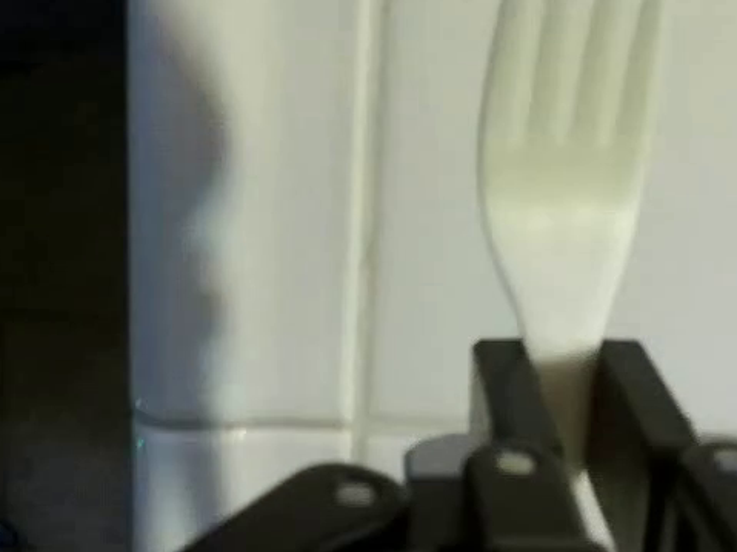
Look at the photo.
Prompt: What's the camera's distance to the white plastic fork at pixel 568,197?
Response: 16.6 cm

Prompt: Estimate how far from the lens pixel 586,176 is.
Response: 16.6 cm

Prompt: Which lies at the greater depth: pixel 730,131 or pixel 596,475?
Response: pixel 730,131

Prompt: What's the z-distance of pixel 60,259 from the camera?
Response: 123.1 cm

